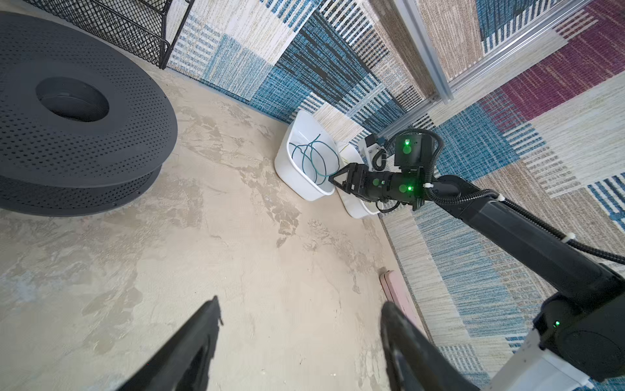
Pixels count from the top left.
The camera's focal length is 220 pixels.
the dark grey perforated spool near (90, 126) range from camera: 23.5 cm
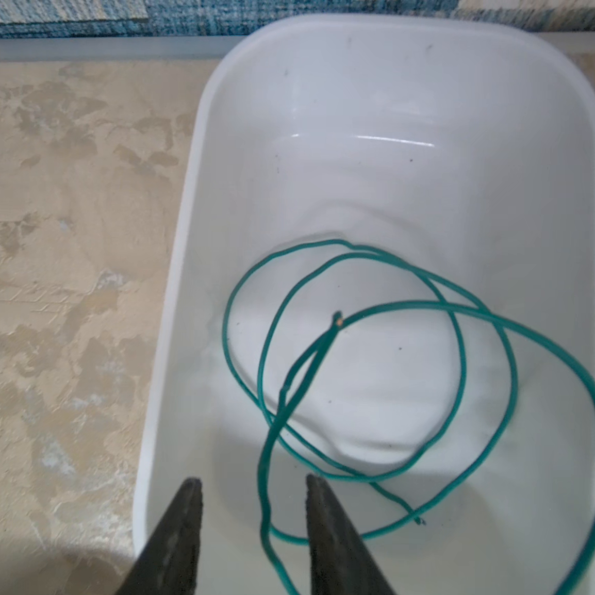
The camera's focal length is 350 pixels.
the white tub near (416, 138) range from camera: 19.8 cm
